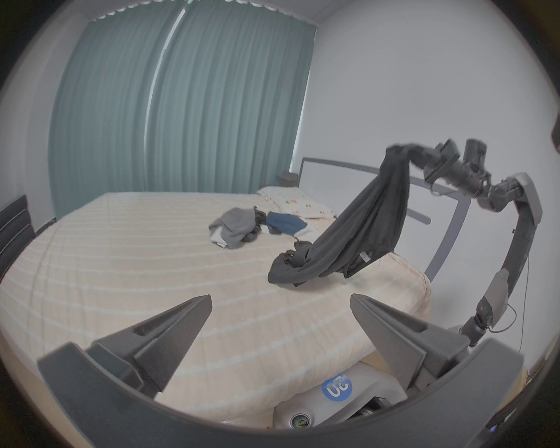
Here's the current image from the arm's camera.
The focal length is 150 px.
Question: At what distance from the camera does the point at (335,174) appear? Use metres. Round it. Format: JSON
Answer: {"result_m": 1.14}

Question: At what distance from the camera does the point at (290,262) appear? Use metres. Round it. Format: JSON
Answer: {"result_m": 0.44}

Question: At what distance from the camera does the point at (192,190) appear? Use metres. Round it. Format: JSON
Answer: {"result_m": 1.53}

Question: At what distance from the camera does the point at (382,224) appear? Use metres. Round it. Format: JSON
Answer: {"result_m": 0.29}

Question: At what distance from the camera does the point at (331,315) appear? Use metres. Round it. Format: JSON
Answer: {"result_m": 0.37}

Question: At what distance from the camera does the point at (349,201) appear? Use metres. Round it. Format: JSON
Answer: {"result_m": 1.02}

